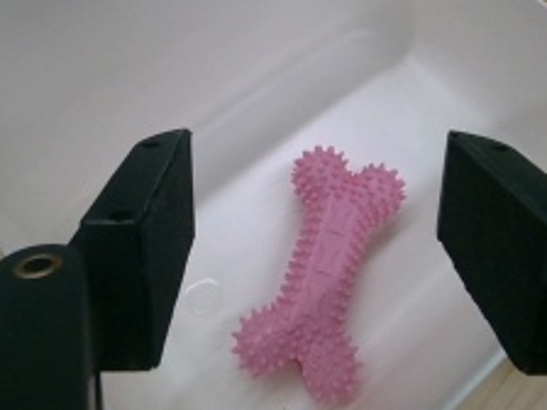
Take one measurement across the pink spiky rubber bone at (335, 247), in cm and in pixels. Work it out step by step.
Physical size ≈ 9.7 cm
Edges: (295, 362), (363, 168)
Size in pixels = sqrt((363 - 295)^2 + (362 - 168)^2) = 206 px
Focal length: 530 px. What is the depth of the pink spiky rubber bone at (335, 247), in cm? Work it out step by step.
Distance = focal length * physical size / size in pixels = 530 * 9.7 / 206 = 25.0 cm
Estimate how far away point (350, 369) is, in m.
0.23
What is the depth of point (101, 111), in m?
0.24
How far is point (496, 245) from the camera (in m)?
0.08
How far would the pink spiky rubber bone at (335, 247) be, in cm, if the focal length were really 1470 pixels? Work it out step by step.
Distance = focal length * physical size / size in pixels = 1470 * 9.7 / 206 = 69.2 cm
